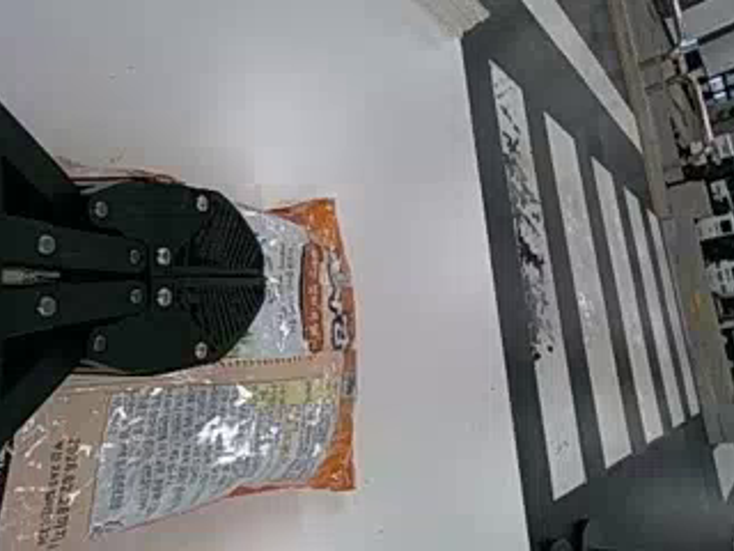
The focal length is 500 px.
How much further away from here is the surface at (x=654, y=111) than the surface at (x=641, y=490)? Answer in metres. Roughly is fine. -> 3.6 meters.
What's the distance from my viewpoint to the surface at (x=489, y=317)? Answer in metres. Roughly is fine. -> 0.5 meters.
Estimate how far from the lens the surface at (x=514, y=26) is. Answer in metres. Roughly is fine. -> 3.1 meters.
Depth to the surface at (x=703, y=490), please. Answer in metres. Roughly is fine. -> 4.5 meters.
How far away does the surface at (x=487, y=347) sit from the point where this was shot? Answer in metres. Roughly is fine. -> 0.5 meters.
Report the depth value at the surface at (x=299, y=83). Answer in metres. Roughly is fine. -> 0.4 meters.
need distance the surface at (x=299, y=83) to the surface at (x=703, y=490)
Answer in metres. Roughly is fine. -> 5.7 meters.
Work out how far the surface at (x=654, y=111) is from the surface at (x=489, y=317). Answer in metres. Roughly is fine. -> 7.7 meters.
